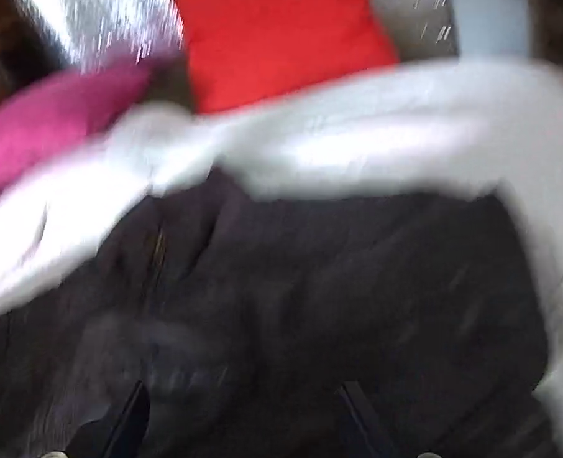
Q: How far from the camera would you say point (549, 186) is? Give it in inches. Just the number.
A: 11.3
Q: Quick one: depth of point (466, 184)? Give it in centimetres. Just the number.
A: 32.0
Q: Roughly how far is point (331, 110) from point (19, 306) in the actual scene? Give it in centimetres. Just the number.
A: 44.7
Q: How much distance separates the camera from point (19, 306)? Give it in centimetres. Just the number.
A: 31.9
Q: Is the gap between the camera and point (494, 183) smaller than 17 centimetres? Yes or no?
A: No
